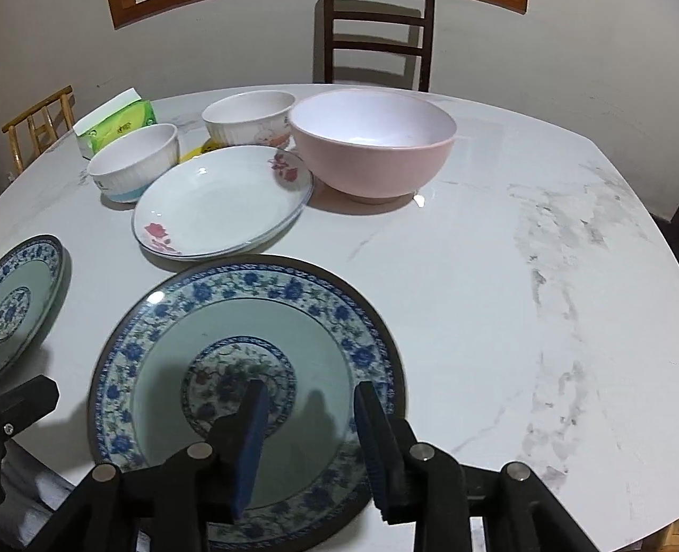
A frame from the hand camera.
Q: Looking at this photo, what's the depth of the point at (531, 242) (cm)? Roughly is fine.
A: 28
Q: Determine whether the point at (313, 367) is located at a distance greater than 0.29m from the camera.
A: nope
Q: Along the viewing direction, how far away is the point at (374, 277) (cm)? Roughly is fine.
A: 25
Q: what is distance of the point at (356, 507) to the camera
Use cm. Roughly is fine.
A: 13
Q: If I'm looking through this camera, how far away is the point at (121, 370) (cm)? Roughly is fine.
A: 17
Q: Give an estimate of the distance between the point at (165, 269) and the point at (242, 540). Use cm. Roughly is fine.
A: 22
